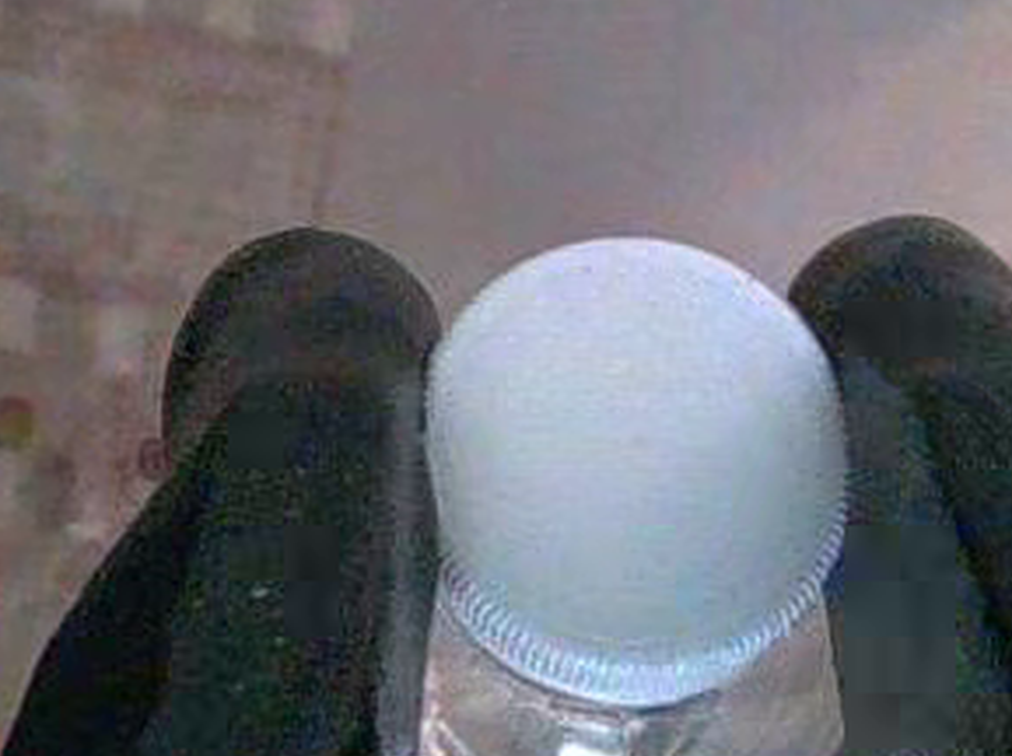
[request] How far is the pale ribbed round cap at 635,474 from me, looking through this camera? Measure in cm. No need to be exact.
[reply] 8 cm
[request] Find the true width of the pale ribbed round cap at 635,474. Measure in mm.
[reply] 24 mm
